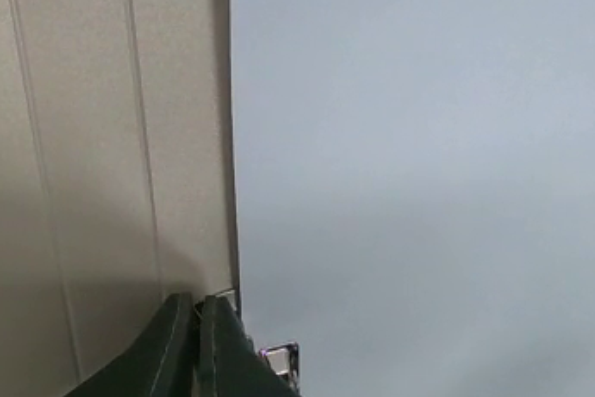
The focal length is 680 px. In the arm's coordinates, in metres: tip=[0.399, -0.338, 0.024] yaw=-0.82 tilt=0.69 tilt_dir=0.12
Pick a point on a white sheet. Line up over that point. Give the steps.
White sheet: pixel (502, 14)
Going straight down, the gripper lands at: (192, 306)
Error right in the picture ~ 0.080 m
Error up in the picture ~ 0.061 m
Picture right, in the arm's axes = (cos(yaw), sin(yaw)) = (cos(-0.82), sin(-0.82)) = (0.682, -0.731)
Picture up, in the arm's axes = (-sin(yaw), cos(yaw)) = (0.731, 0.682)
Move = error right * picture right + error up * picture up = 0.080 * (0.682, -0.731) + 0.061 * (0.731, 0.682) = (0.099, -0.017) m
Target = tip + move = (0.399, -0.338) + (0.099, -0.017) = (0.498, -0.355) m
Length of the move = sqrt(0.099**2 + (-0.017)**2) = 0.100 m
Lined up to begin with (within 0.02 m)? 0.100 >= 0.02, so no
